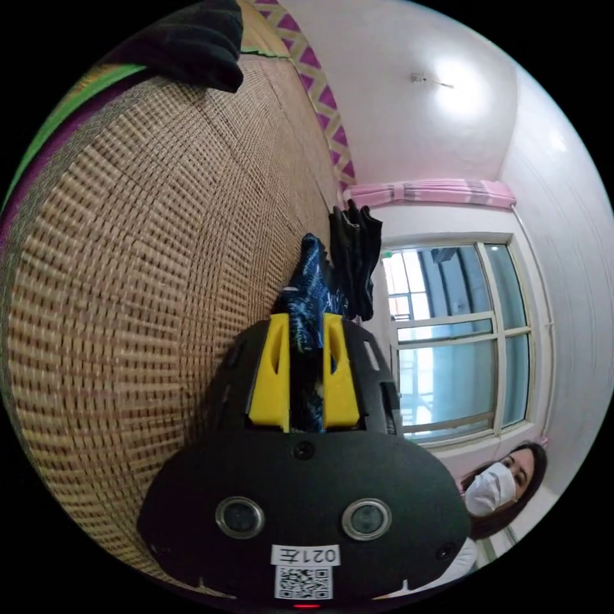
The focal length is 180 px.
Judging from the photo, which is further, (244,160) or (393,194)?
(393,194)

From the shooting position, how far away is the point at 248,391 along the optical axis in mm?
70

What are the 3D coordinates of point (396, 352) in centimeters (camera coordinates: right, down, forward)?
(79.6, 35.7, 153.5)

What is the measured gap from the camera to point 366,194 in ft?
5.423

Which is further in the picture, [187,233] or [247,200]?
[247,200]

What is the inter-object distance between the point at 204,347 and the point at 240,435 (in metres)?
0.081

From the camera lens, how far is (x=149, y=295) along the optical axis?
7.4cm

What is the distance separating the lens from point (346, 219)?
59.6 centimetres

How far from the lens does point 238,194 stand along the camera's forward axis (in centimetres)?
15.0

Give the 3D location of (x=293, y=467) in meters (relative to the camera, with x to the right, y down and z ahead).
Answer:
(-0.005, 0.045, 0.042)

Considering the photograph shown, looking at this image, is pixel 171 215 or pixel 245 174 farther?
pixel 245 174

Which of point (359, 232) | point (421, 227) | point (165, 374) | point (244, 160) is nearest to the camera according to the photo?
point (165, 374)

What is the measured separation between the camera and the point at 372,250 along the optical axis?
0.594m

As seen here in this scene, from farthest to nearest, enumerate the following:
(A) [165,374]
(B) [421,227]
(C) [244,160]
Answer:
(B) [421,227] > (C) [244,160] > (A) [165,374]

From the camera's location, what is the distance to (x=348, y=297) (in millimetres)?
702

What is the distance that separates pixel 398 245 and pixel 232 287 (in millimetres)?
2057

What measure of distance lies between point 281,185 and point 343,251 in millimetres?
362

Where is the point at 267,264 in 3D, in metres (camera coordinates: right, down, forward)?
(-0.051, -0.057, 0.204)

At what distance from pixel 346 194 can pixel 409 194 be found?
0.702 metres

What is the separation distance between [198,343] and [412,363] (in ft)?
6.335

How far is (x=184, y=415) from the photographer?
0.085 meters

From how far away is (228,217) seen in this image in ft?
0.453

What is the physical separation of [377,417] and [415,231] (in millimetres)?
2089
